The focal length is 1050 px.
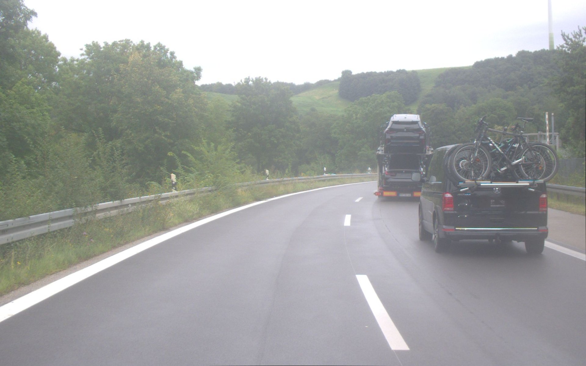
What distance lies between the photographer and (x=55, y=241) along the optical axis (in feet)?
51.7

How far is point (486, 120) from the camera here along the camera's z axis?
16378 mm

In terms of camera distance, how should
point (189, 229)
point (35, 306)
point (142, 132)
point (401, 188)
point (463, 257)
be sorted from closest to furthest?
1. point (35, 306)
2. point (463, 257)
3. point (189, 229)
4. point (401, 188)
5. point (142, 132)

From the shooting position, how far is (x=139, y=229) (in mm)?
20665

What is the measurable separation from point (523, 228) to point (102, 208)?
300 inches

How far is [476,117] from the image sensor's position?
16.3m

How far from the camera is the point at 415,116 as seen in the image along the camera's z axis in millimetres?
43605

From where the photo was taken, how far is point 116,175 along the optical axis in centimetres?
2229

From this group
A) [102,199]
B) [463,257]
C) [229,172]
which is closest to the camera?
[463,257]

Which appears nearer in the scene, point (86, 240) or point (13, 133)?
point (86, 240)

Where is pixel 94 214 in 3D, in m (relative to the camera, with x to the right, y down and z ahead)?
(-3.48, 0.63, 18.54)

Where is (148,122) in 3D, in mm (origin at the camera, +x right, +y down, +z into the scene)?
(-7601, -3024, 55634)

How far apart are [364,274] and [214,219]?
520 inches

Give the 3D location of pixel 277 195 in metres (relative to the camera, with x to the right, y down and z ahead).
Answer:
(-0.56, 0.69, 44.50)

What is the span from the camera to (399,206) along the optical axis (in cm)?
4397

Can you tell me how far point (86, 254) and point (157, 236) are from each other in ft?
15.0

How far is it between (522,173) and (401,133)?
27.6m

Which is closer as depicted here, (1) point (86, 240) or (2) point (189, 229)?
(1) point (86, 240)

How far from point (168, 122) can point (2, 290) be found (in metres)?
43.2

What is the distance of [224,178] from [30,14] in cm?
1009

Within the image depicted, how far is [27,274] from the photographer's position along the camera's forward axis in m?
12.9

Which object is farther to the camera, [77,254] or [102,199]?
[102,199]

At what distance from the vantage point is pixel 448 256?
1674cm
